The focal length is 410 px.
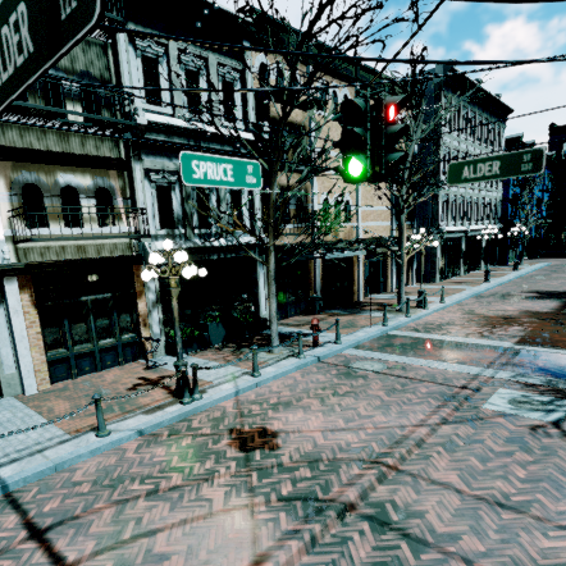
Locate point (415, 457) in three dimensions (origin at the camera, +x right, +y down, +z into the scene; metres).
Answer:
(2.19, 2.93, 6.63)

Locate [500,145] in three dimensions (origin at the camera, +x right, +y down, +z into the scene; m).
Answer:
(18.63, -11.56, 38.38)

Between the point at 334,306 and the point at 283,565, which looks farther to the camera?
the point at 334,306

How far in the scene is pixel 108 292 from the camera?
40.0 feet

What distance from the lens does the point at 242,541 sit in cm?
476

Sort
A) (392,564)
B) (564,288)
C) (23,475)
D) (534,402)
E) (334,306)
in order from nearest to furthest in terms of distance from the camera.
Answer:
1. (392,564)
2. (23,475)
3. (534,402)
4. (334,306)
5. (564,288)

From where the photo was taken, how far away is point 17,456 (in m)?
6.82

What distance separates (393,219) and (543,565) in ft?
75.4

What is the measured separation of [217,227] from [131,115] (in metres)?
4.86

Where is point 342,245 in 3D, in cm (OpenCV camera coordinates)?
(186, -111, 1344)

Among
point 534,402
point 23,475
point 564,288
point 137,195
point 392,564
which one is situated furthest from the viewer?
point 564,288

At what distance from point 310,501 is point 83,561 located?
301 cm

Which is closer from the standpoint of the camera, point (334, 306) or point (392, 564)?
point (392, 564)

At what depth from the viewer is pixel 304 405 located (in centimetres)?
902

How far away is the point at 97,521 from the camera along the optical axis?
17.0 feet

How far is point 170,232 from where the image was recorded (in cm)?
1375

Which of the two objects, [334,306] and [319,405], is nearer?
[319,405]

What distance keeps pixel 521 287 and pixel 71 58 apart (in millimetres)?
25548

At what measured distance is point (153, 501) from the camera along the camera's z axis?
18.4 feet

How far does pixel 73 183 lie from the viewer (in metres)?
11.6

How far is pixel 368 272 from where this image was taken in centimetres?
2438

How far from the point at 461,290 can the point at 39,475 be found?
24216 millimetres

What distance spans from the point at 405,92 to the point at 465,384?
1276 centimetres
